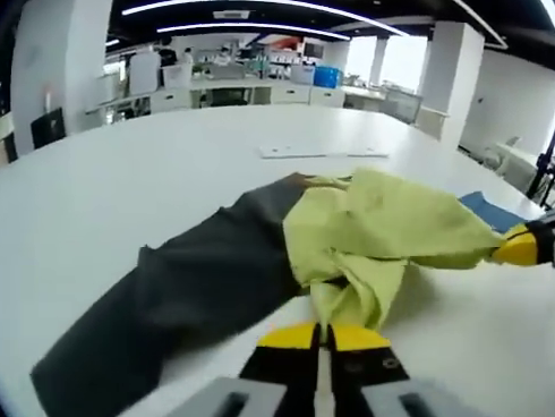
Measured from the camera, the blue sleeve near column 492, row 210 is 0.33 m away.
Measured from the camera, the dark grey sleeve near column 174, row 297 is 0.18 m away.
Measured from the camera, the point at column 377, row 96 is 2.63 m away.
Measured from the camera, the point at column 125, row 194 is 0.33 m away.
Measured from the camera, the point at column 164, row 282 is 0.19 m away.
